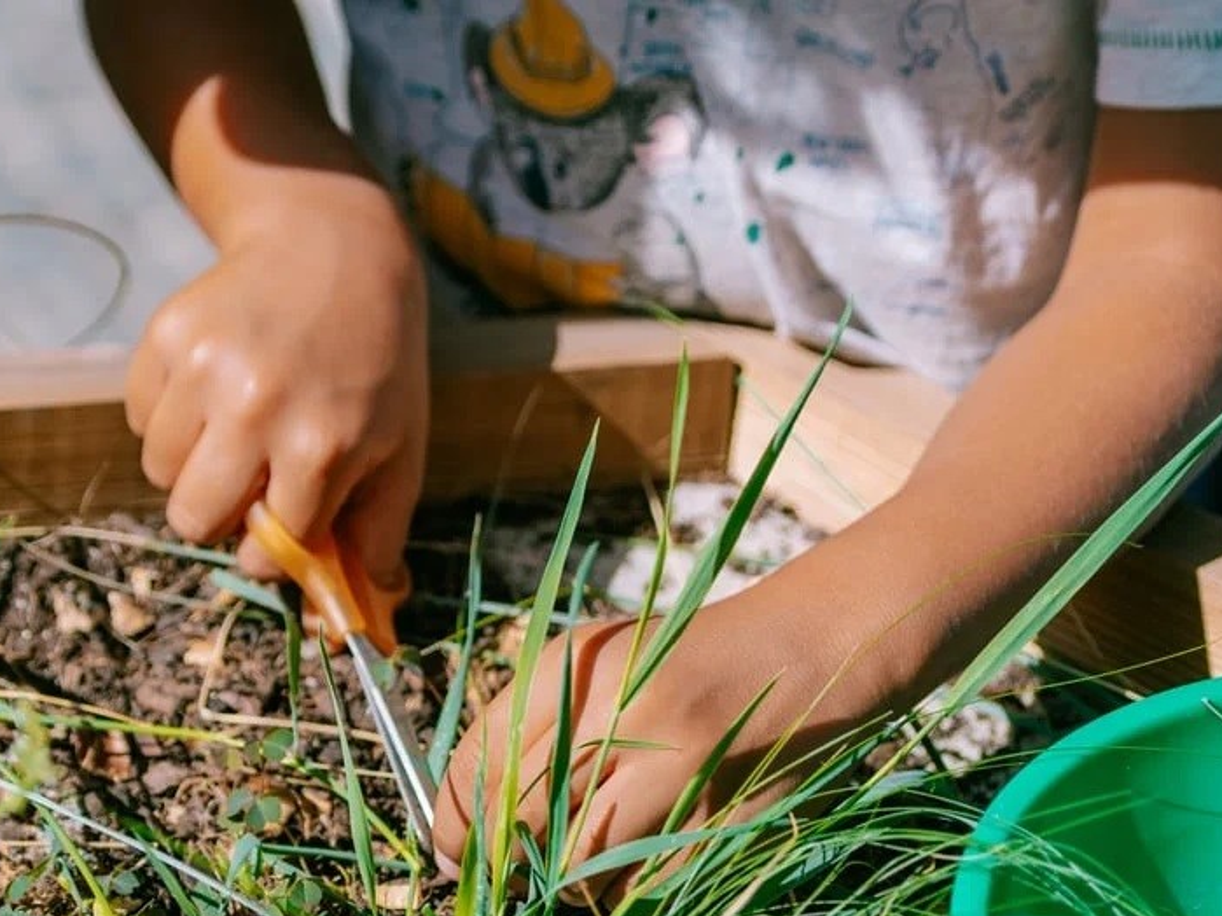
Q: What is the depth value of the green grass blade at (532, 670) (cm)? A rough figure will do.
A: about 56 cm
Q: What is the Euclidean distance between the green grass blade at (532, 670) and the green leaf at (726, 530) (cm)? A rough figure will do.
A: about 5 cm
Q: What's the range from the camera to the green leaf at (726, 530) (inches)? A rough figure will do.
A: about 22 in
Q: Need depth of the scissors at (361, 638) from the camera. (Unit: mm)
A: about 667 mm
